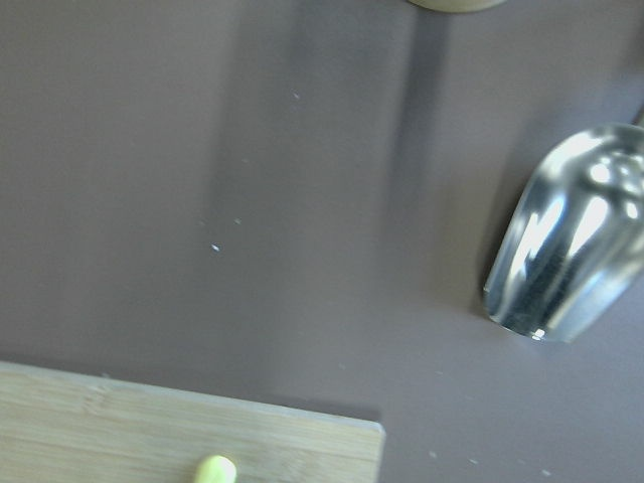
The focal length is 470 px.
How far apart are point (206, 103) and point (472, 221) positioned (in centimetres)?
20.4

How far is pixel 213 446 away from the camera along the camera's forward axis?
0.297 m

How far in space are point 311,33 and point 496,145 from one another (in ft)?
0.503

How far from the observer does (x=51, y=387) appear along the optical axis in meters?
0.295

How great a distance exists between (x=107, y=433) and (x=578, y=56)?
414 millimetres

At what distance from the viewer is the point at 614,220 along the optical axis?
12.07 inches

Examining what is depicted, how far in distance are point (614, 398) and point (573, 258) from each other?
0.110m

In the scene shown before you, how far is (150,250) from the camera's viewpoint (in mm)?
318

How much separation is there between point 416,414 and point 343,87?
0.766ft

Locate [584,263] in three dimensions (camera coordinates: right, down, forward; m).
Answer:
(0.172, 0.015, 0.306)

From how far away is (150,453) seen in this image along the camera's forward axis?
0.295 metres

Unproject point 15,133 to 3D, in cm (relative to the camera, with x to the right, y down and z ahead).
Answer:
(-21.0, -7.3, 31.7)

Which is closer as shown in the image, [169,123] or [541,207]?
[541,207]

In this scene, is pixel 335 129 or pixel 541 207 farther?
pixel 335 129

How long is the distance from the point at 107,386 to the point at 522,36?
1.225 ft

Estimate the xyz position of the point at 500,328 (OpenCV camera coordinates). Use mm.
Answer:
(124, 62, 326)

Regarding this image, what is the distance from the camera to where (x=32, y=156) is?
317 mm

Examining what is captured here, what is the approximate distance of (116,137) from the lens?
1.049 ft

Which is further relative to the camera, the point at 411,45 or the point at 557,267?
the point at 411,45

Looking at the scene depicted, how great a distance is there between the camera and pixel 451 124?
1.085 ft

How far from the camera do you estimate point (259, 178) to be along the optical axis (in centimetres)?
32.3
